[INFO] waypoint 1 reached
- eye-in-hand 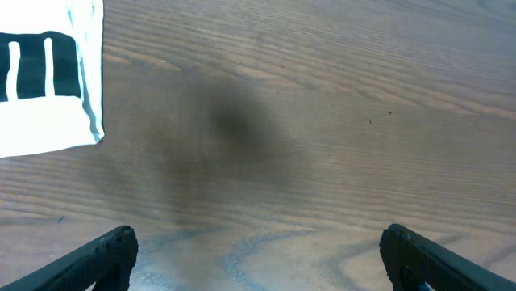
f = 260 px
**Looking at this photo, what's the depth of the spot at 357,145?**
33.8 centimeters

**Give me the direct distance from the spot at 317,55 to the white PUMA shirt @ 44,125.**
33.4 centimeters

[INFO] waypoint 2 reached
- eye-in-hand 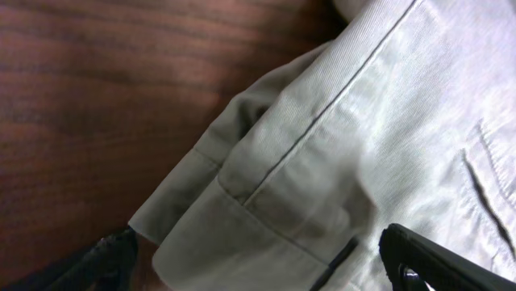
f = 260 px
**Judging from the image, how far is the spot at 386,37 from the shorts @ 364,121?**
2.4 centimeters

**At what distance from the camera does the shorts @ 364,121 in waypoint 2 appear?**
8.1 centimeters

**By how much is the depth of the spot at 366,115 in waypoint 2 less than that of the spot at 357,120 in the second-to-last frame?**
27.1 centimeters

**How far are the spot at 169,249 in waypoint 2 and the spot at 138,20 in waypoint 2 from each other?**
9.7 centimeters

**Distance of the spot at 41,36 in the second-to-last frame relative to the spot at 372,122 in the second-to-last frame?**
40.2 centimeters

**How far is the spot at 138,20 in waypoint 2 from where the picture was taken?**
11.5 centimeters

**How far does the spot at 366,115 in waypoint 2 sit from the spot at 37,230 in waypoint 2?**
11.4 centimeters

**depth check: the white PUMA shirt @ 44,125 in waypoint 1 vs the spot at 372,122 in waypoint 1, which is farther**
the spot at 372,122 in waypoint 1

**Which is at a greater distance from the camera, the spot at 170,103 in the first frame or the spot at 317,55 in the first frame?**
the spot at 317,55 in the first frame

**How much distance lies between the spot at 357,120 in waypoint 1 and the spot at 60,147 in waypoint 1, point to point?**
34.7 centimeters

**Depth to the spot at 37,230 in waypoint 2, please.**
8.7 centimeters

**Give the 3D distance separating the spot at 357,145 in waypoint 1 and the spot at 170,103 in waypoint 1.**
23.8 centimeters

